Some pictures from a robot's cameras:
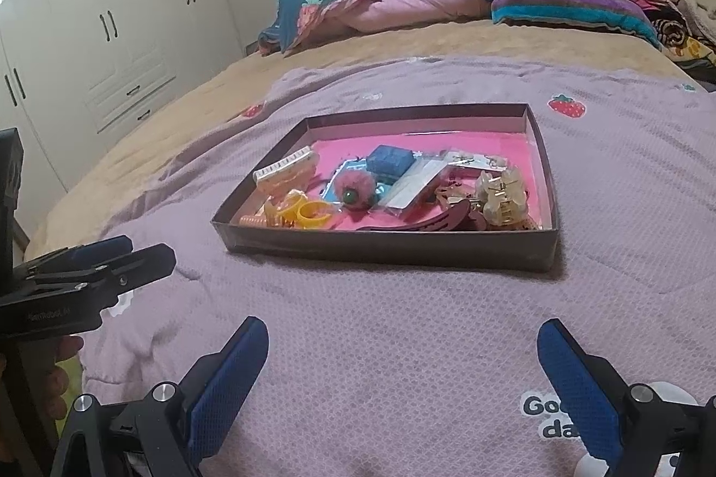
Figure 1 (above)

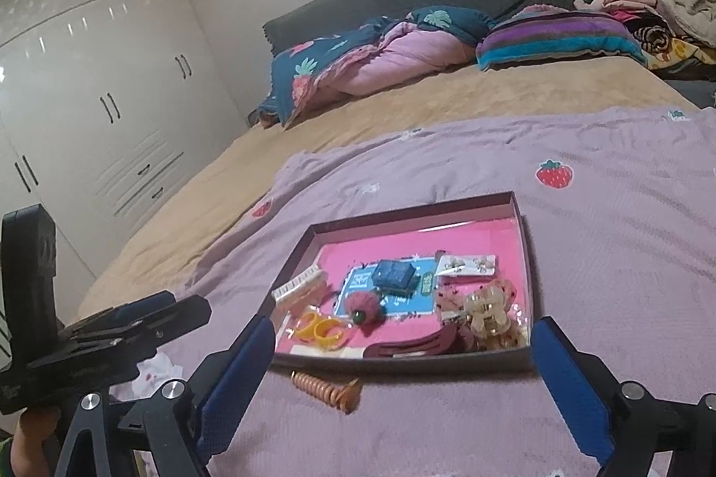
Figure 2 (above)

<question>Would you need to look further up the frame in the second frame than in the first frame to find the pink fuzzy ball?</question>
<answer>no</answer>
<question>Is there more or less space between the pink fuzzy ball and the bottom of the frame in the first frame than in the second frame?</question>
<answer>more</answer>
